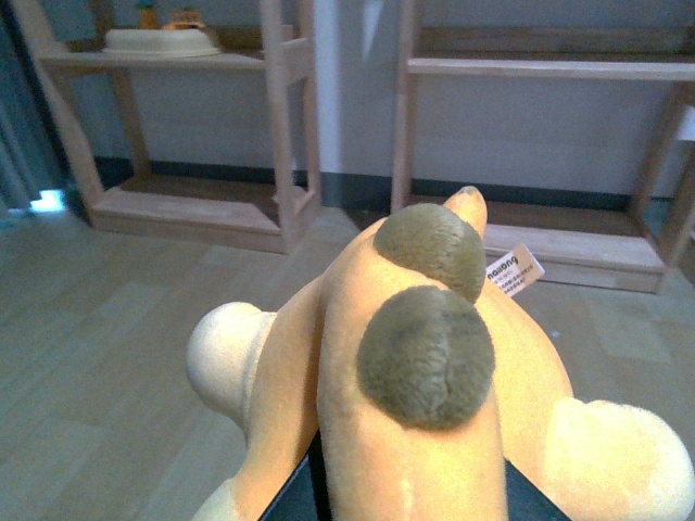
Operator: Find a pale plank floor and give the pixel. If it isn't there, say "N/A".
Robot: (99,327)
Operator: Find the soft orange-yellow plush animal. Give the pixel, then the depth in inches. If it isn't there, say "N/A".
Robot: (358,315), 3in
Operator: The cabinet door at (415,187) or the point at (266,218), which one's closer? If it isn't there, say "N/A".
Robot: N/A
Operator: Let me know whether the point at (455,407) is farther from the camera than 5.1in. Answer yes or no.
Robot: No
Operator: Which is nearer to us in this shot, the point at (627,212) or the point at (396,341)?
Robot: The point at (396,341), it seems.
